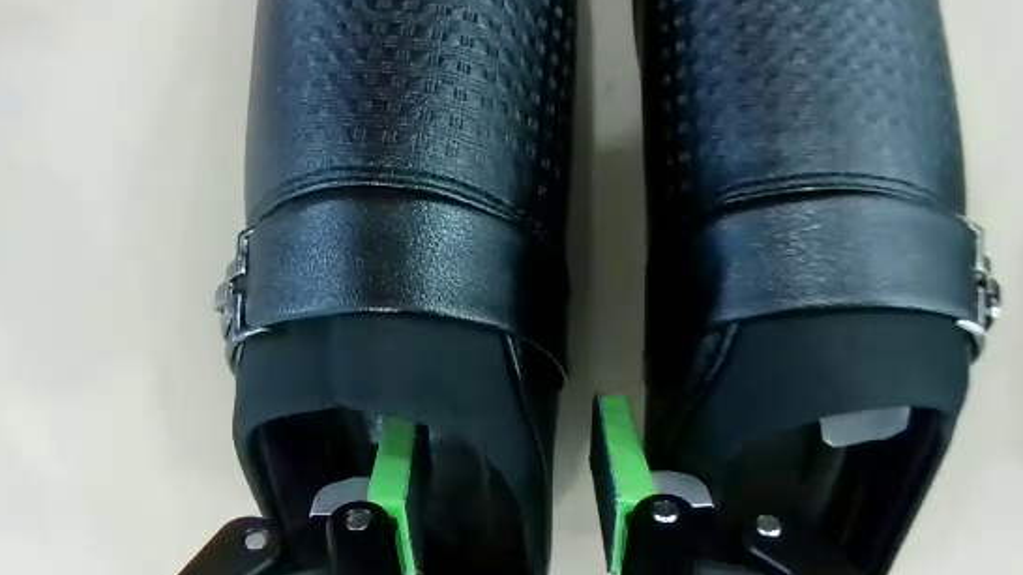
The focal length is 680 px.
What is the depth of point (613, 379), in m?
0.217
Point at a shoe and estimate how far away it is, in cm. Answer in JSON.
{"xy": [400, 272], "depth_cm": 11.4}
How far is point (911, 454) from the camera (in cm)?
13.6
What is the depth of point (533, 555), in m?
0.130
